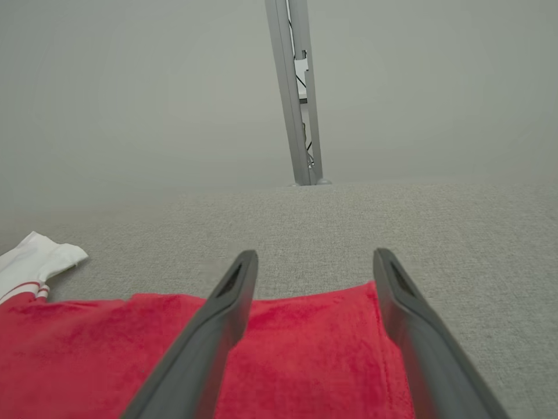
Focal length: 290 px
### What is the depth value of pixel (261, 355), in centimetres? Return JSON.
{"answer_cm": 15.1}

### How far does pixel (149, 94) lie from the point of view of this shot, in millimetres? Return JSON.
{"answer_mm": 645}

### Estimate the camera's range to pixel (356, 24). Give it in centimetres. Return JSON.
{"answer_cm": 52.1}

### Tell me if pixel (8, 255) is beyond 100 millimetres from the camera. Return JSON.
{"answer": true}

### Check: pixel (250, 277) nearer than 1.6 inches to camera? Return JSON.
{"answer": false}

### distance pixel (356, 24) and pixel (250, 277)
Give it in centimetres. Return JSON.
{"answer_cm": 57.3}

